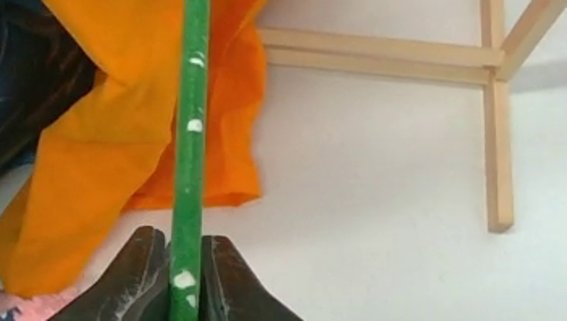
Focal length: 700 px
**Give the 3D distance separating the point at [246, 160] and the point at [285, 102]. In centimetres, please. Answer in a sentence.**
The Euclidean distance from the point at [246, 160] to the point at [285, 102] measures 7.8 centimetres.

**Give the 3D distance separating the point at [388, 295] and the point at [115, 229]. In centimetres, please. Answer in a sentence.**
The Euclidean distance from the point at [388, 295] to the point at [115, 229] measures 21.5 centimetres.

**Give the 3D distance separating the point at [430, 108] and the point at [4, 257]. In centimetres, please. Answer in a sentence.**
The Euclidean distance from the point at [430, 108] to the point at [4, 257] measures 36.8 centimetres.

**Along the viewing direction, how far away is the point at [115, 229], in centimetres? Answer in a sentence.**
The z-distance from the camera to the point at [115, 229] is 52.8 centimetres.

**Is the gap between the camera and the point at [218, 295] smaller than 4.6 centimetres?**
nope

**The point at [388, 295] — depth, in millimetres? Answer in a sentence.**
The point at [388, 295] has a depth from the camera of 543 millimetres.

